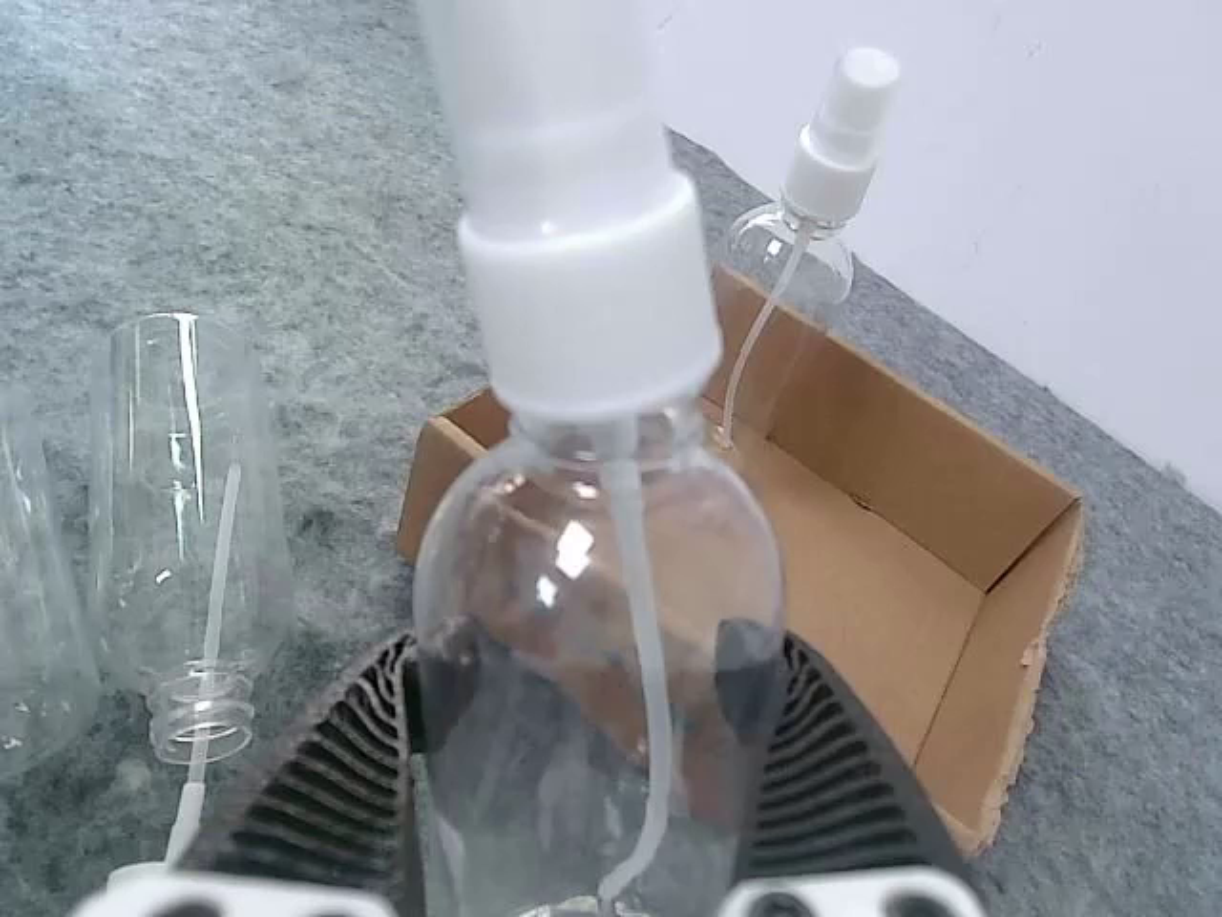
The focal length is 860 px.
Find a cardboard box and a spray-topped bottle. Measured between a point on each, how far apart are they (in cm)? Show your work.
Cardboard box: at (930, 545), depth: about 33.3 cm
Spray-topped bottle: at (787, 249), depth: about 26.0 cm
Offset in the image plane: about 11.9 cm
Depth offset = 33.3 - 26.0 = 7.3 cm
Total distance = sqrt(offset in the image plane^2 + depth offset^2) = sqrt(11.9^2 + 7.3^2) = 14.0 cm
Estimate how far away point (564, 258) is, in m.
0.076
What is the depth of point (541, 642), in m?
0.096
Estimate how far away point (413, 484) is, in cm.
23.3
